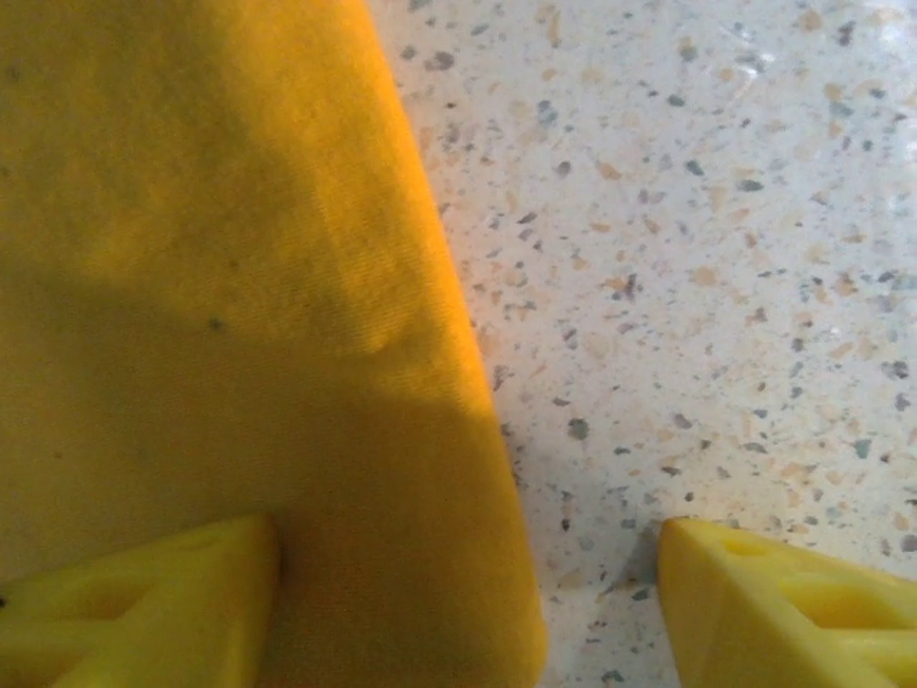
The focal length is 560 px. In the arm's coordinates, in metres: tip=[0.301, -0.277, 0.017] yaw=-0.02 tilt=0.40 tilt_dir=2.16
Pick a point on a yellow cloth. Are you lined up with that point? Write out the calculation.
Yellow cloth: at (237, 336)
Where the gripper would land: (467, 545)
Gap right in the picture ≈ -0.041 m
Gap up in the picture ≈ 0.034 m
Picture right, in the arm's axes = (cos(yaw), sin(yaw)) = (cos(-0.02), sin(-0.02)) = (1.000, -0.020)
Picture up, in the arm's axes = (-sin(yaw), cos(yaw)) = (0.020, 1.000)
Move = gap right × picture right + gap up × picture up = -0.041 × (1.000, -0.020) + 0.034 × (0.020, 1.000) = (-0.040, 0.035) m
New position = tip + move = (0.301, -0.277) + (-0.040, 0.035) = (0.261, -0.242) m
Length of the move = √((-0.040)² + 0.035²) = 0.053 m
Lined up (within 0.02 m)? 0.053 ≥ 0.02, so no
